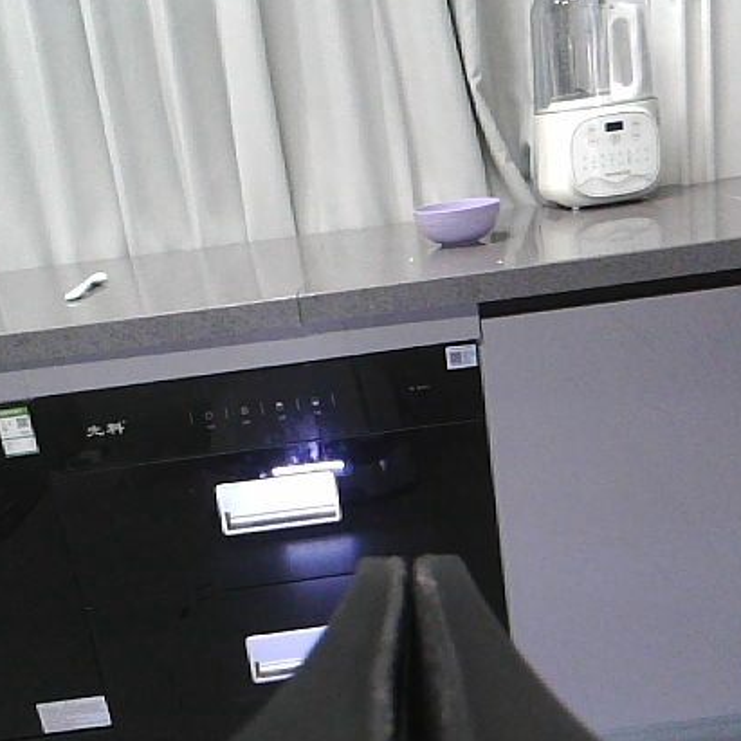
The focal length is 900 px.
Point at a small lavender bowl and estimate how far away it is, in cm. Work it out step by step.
Position in the image: (462, 220)
Edges: (418, 228), (497, 217)
Size in pixels = sqrt((497 - 418)**2 + (228 - 217)**2) = 80 px
Actual size ~ 11.7 cm
Distance from the camera = focal length * actual size / size in pixels = 900 * 11.7 / 80 = 131.6 cm
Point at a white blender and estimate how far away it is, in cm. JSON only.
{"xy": [595, 107], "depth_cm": 151.1}
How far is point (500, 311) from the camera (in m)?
1.160
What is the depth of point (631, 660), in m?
1.337
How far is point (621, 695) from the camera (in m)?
1.356
